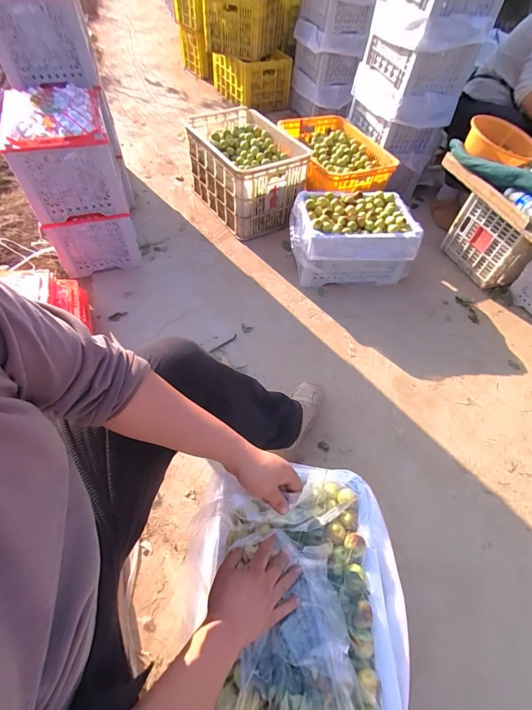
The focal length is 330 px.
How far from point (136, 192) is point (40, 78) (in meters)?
0.489

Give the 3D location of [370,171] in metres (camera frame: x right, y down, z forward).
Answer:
(0.417, -0.731, 1.329)

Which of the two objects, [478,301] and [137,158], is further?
[137,158]

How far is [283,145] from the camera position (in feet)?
4.334

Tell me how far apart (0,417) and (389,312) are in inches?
47.18

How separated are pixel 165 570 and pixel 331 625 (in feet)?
1.370

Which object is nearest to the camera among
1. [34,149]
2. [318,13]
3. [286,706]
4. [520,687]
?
[286,706]

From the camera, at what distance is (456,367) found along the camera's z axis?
109.3 cm

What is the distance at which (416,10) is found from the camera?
43.77 inches

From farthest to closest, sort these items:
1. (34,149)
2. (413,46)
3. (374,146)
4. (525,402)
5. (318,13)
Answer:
(318,13) > (374,146) > (413,46) > (525,402) > (34,149)

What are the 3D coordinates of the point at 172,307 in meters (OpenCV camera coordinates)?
(-0.337, -0.172, 1.197)

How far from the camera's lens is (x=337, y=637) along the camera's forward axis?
50.7 cm

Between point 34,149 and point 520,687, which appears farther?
point 34,149

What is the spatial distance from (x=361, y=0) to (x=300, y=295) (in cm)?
135.4

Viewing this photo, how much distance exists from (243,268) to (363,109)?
90.2cm

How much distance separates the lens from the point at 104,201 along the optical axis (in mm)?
1058

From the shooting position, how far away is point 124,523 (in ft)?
1.701

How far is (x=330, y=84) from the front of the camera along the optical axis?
1711 millimetres

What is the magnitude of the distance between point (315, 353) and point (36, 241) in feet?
3.692

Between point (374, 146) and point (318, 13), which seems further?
point (318, 13)

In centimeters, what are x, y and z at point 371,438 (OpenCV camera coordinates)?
(29.6, 23.4, 94.0)

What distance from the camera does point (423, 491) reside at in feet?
2.886

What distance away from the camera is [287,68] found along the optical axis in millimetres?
1795
